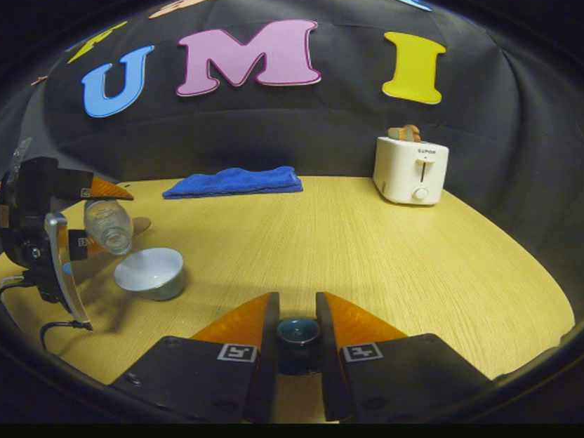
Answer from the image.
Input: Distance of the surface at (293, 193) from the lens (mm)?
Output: Around 532 mm.
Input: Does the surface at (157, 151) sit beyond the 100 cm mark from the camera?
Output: no
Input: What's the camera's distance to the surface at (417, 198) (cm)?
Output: Roughly 40.9 cm from the viewpoint.
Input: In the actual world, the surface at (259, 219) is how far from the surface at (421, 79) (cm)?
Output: ~58.2 cm
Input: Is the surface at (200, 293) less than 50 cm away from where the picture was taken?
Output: yes
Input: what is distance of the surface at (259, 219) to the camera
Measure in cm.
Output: Looks like 41.0 cm.
